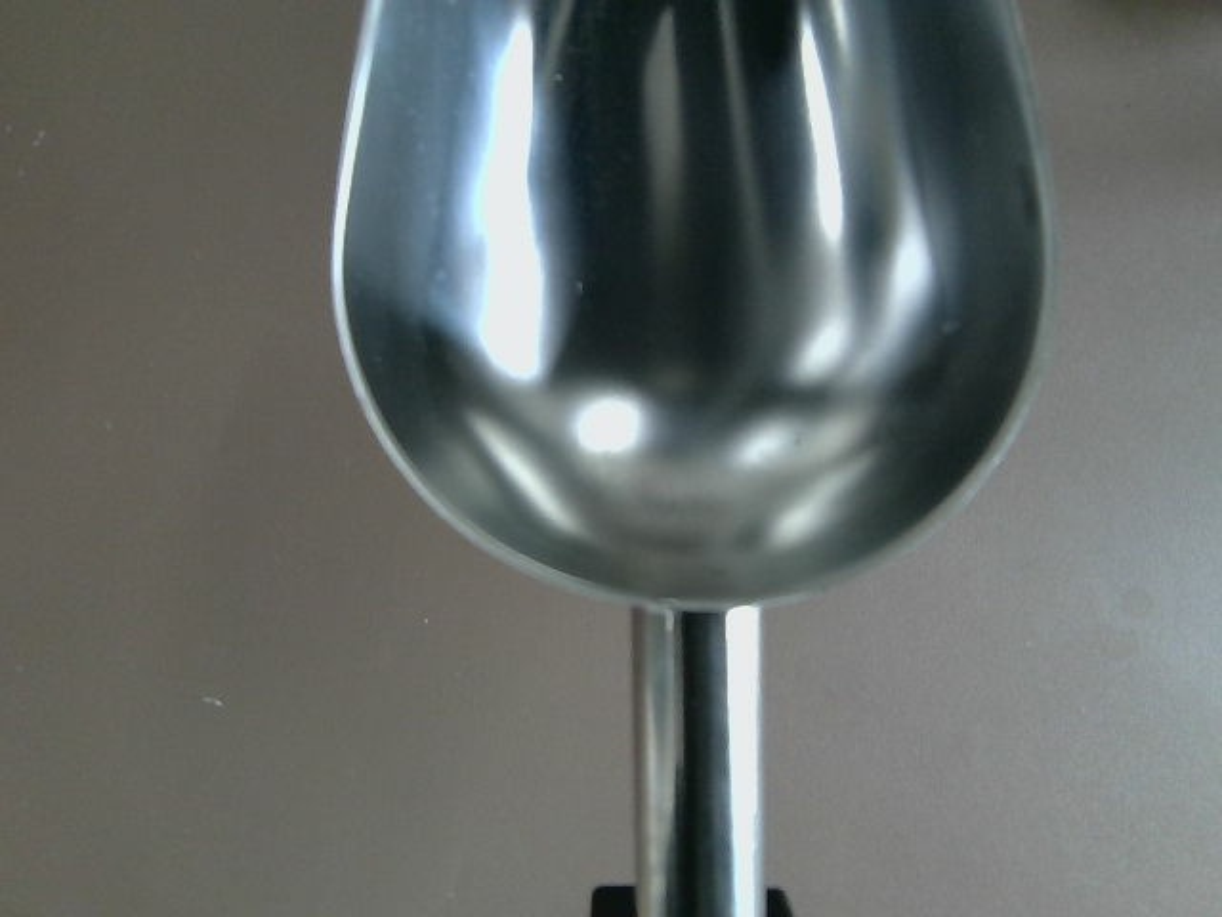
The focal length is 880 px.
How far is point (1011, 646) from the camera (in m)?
0.304
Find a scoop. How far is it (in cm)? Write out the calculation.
Position in the image: (694, 268)
Opposite edges: (394, 458), (997, 458)
Apparent size = 997 − 394 = 603 px
Physical size ≈ 11.6 cm
Distance = focal length × physical size ÷ apparent size = 880 × 11.6 ÷ 603 = 16.9 cm
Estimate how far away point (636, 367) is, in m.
0.161
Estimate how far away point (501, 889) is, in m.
0.288
